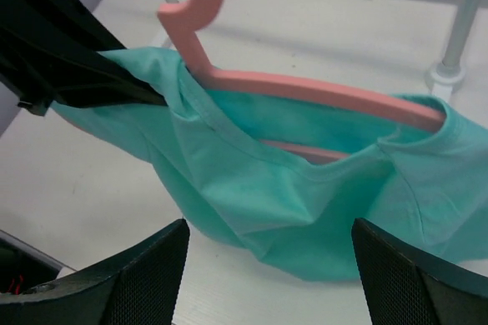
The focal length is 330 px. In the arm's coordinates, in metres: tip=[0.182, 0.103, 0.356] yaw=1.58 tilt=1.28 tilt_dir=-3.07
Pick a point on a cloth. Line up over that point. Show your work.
Cloth: pixel (236, 189)
Spot straight below the gripper: (323, 282)
Error right in the picture ≈ -0.052 m
Error up in the picture ≈ 0.054 m
Picture right, in the arm's axes = (cos(yaw), sin(yaw)) = (cos(1.58), sin(1.58)) = (-0.009, 1.000)
Picture up, in the arm's axes = (-sin(yaw), cos(yaw)) = (-1.000, -0.009)
Move = error right × picture right + error up × picture up = -0.052 × (-0.009, 1.000) + 0.054 × (-1.000, -0.009) = (-0.054, -0.052) m
Goal = tip + move = (0.182, 0.103) + (-0.054, -0.052) = (0.128, 0.051) m
Distance to move = √((-0.054)² + (-0.052)²) = 0.075 m
Lined up before moving (within 0.02 m)? 0.075 ≥ 0.02, so no
